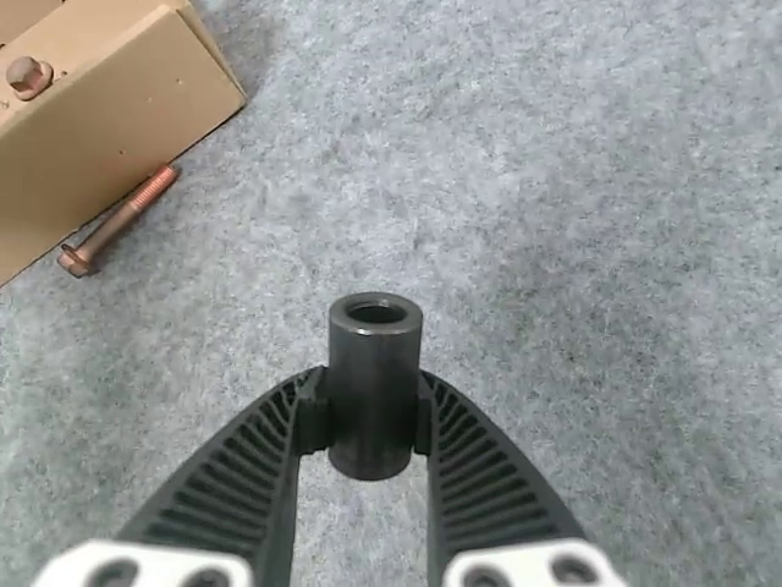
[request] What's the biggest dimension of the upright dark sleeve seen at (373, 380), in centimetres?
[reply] 4.3 centimetres.
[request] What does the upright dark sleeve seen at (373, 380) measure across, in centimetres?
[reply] 2.0 centimetres.
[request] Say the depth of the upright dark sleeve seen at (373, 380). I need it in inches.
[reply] 4.5 inches.
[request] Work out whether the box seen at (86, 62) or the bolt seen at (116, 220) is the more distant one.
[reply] The bolt.
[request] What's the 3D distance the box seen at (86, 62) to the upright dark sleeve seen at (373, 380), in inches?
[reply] 8.7 inches.
